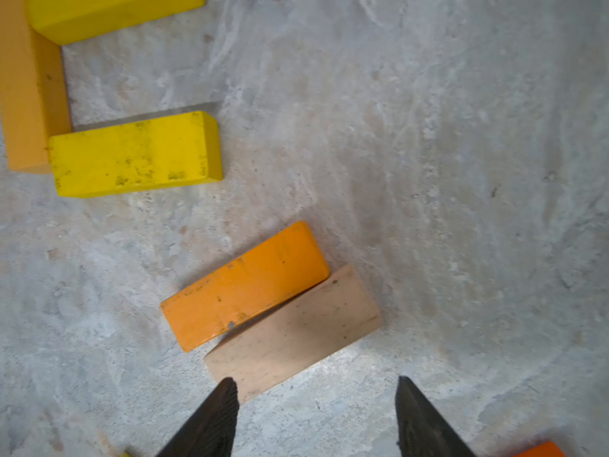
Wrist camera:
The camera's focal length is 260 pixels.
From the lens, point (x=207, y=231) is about 15 cm away.
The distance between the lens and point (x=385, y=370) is 13 cm.
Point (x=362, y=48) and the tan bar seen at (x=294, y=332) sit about 13 cm from each other.
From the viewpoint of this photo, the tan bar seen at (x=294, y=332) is 12 cm away.
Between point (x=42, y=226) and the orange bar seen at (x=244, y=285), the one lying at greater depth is point (x=42, y=226).
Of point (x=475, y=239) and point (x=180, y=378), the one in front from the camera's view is point (x=475, y=239).
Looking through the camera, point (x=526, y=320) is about 12 cm away.
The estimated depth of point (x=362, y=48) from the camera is 13 cm.
